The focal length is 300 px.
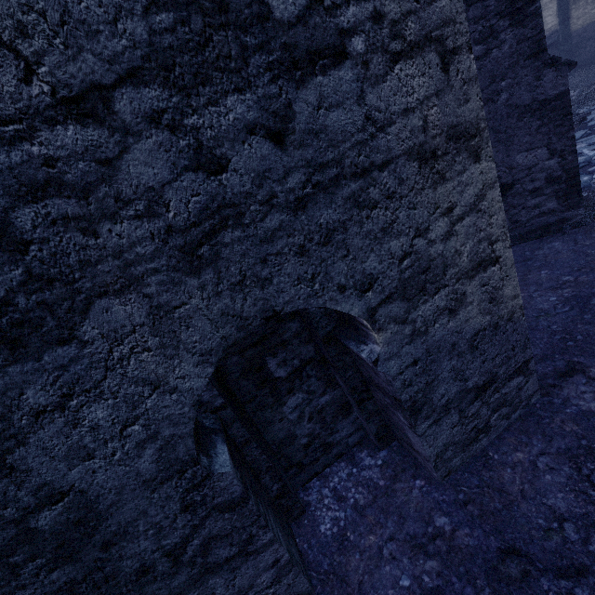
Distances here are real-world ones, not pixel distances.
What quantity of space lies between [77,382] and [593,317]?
435cm

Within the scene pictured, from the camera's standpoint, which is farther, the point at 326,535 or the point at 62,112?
the point at 326,535

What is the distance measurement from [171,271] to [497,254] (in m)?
2.04

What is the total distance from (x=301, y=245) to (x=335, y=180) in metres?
0.36

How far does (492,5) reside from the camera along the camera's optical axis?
3.59 m

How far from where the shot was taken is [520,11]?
140 inches

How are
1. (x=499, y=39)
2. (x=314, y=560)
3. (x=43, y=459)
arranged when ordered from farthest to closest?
1. (x=499, y=39)
2. (x=314, y=560)
3. (x=43, y=459)

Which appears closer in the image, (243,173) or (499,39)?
(243,173)

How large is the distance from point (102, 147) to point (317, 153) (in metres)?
0.89

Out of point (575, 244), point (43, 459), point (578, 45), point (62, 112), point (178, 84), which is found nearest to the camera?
point (62, 112)

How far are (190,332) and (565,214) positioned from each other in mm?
5621

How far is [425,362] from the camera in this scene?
1.99 metres

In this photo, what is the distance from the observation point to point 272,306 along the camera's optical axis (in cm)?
151

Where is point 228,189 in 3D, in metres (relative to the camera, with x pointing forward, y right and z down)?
(1.31, -0.30, -0.48)

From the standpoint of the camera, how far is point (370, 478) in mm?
2637

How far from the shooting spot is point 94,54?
1.05 m

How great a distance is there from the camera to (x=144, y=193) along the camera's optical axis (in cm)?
120

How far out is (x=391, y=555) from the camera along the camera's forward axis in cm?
211

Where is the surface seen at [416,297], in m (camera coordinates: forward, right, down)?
(1.83, 0.73, 0.00)

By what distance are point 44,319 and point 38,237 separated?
1.04 ft

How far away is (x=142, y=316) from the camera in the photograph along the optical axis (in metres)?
1.30

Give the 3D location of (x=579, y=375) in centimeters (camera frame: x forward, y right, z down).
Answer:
(261, 248, 68)

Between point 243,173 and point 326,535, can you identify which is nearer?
point 243,173
